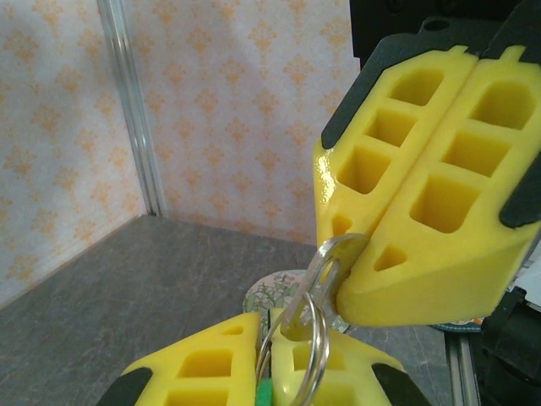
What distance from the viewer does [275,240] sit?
0.729 m

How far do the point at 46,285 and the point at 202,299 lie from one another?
12.32 inches

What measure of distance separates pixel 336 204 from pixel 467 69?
0.135 ft

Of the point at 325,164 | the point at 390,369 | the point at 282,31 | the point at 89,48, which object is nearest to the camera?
the point at 390,369

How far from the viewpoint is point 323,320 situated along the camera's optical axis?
69 mm

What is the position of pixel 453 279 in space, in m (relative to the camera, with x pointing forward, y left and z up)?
(0.063, -0.036, -0.015)

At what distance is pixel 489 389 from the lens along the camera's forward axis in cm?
36.4

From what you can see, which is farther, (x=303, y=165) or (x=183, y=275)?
(x=303, y=165)

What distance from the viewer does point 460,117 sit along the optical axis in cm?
6.9

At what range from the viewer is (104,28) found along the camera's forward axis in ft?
2.337

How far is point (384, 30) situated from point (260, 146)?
63.5 centimetres

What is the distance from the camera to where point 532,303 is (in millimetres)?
325

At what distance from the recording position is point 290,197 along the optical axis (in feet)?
2.503

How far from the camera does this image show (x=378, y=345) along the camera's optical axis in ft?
1.550

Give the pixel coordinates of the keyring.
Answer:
(319, 338)

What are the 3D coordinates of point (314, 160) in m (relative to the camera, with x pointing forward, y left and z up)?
(0.084, -0.012, 0.011)

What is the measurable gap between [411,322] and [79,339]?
1.861ft

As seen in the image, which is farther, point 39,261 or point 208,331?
point 39,261
